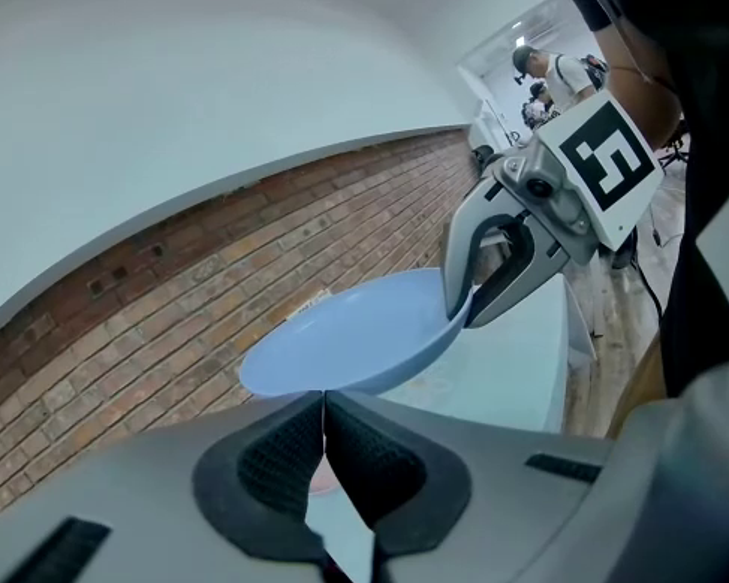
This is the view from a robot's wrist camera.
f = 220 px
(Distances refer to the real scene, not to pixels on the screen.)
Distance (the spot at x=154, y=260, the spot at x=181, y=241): 9.3 cm
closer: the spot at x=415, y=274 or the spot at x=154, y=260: The spot at x=415, y=274
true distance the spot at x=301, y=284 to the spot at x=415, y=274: 53.2 cm
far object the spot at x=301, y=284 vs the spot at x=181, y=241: The spot at x=301, y=284
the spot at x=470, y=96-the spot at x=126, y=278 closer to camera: The spot at x=126, y=278
